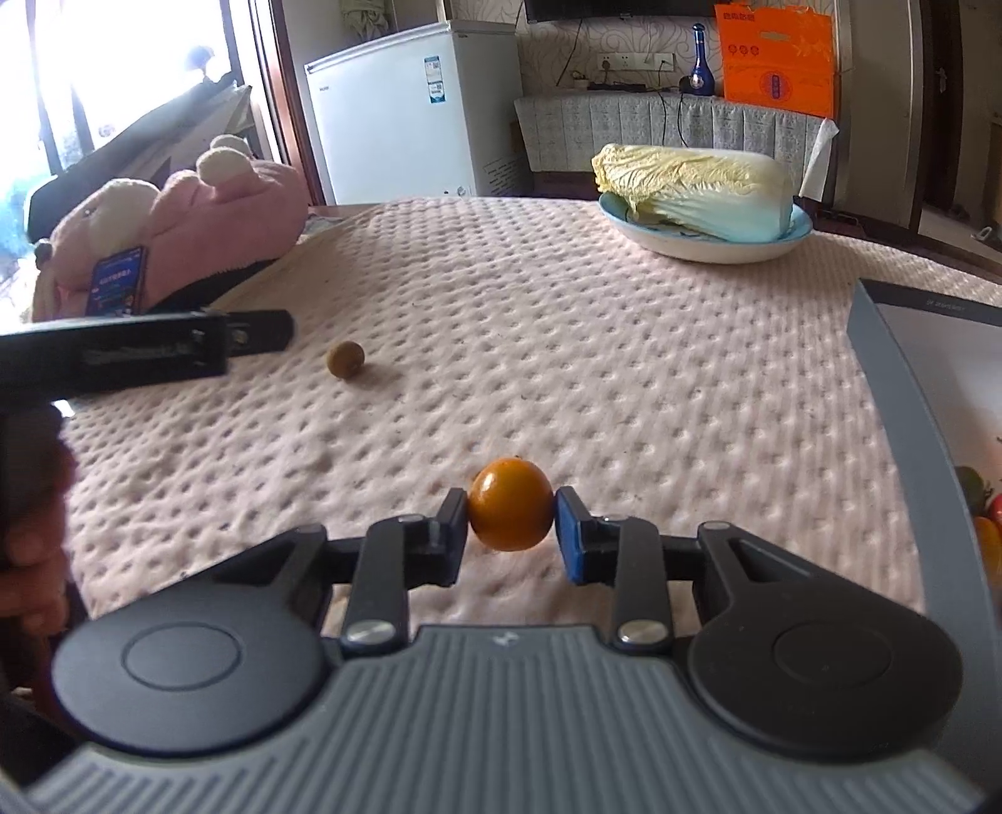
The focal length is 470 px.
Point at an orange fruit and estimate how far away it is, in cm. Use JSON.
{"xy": [511, 513], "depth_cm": 12.4}
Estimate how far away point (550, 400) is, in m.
0.25
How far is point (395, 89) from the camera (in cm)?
157.7
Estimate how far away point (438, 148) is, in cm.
169.2
